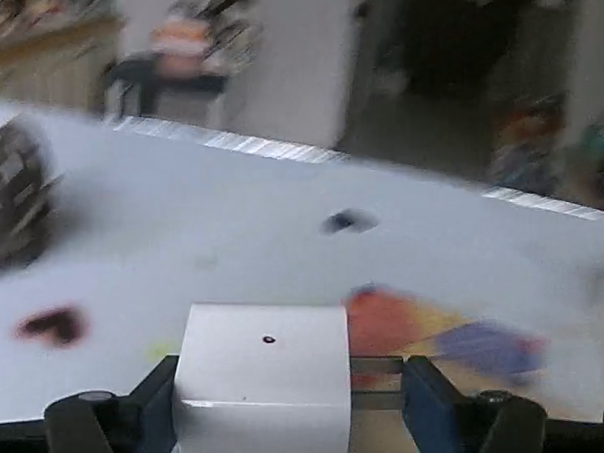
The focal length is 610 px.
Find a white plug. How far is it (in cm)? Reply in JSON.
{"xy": [264, 387], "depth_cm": 12.9}
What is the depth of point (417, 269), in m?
0.33
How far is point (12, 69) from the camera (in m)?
1.86
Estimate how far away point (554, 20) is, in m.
2.96
